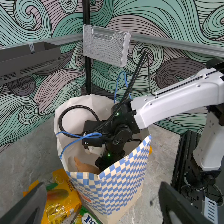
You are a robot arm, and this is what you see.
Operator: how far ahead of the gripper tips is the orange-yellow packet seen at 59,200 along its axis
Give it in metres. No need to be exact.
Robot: about 0.18 metres
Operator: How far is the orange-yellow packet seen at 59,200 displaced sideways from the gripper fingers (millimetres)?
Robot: left by 133 millimetres
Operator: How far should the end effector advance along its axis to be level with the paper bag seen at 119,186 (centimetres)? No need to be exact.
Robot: about 12 centimetres
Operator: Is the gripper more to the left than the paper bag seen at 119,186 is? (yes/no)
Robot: yes
